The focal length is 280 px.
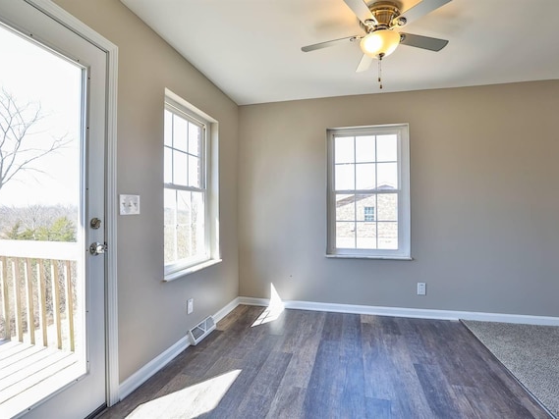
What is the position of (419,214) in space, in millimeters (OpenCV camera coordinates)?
(1482, 51, 2987)

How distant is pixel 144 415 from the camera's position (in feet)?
5.28

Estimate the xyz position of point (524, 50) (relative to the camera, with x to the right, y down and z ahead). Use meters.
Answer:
(1.94, -1.26, 2.22)

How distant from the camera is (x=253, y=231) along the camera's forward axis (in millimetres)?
3448

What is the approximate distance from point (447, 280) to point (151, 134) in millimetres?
3088

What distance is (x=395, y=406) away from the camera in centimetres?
166

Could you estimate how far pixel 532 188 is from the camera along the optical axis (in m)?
2.76

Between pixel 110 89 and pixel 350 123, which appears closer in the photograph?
pixel 110 89

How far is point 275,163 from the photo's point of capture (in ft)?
11.1

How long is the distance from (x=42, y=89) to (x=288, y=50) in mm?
1652

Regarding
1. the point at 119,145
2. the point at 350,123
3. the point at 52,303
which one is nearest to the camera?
the point at 52,303

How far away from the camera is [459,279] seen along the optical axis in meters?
2.92

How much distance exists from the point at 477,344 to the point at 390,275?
942 mm

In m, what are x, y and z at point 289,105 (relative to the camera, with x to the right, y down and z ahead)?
(0.12, -1.22, 3.34)

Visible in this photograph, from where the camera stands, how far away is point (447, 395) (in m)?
1.74

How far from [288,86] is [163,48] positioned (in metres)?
1.26

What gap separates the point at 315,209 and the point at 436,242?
1319mm

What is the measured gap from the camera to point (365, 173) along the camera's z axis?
10.5 ft

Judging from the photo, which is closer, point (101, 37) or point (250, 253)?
point (101, 37)

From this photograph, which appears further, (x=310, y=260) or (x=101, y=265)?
(x=310, y=260)

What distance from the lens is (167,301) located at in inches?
86.4

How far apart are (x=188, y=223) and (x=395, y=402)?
2.10m

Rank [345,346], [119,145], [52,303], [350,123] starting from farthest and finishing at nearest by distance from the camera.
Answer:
[350,123] > [345,346] > [119,145] > [52,303]
